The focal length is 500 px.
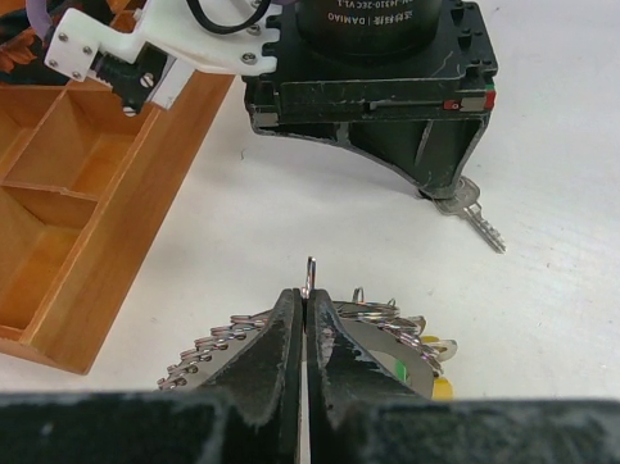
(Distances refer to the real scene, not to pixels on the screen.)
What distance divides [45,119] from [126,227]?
0.108 metres

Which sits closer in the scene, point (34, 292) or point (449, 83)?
point (449, 83)

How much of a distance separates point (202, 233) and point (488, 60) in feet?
0.628

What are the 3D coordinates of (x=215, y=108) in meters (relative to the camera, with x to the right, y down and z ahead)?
(-0.069, -0.090, 0.364)

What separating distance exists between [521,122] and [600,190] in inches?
2.45

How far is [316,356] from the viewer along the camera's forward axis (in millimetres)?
93

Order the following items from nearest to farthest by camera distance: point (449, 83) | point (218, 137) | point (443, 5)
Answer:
point (449, 83)
point (443, 5)
point (218, 137)

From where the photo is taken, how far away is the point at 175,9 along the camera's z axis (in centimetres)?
19.4

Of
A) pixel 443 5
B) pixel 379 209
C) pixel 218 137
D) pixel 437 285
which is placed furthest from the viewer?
pixel 218 137

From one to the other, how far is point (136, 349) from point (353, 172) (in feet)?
0.531

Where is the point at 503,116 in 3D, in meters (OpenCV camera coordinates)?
(0.118, -0.071, 0.303)

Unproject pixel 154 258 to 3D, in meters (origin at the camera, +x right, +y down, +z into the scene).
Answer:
(-0.095, 0.016, 0.308)

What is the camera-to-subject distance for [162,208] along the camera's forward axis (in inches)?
12.63

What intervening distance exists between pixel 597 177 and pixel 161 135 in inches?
9.91

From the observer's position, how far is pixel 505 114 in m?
0.302

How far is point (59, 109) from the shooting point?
0.341 metres

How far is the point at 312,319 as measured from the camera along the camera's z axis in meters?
0.115

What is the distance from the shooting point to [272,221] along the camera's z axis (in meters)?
0.302

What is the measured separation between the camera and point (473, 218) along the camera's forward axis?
0.269 m

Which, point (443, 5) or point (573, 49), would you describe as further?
point (573, 49)

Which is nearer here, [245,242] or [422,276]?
[422,276]

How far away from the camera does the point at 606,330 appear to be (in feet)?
0.731

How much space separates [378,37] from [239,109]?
0.657 feet
